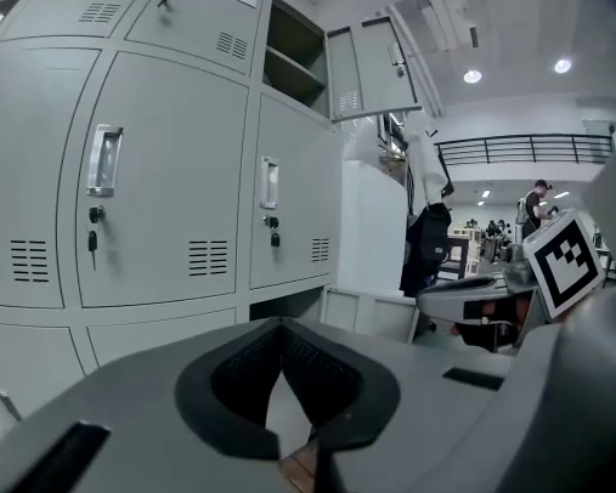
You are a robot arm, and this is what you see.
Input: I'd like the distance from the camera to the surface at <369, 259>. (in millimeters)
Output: ~605 mm.
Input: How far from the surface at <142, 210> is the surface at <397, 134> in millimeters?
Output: ~3800 mm.
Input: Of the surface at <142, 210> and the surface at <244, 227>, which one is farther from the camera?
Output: The surface at <244, 227>.
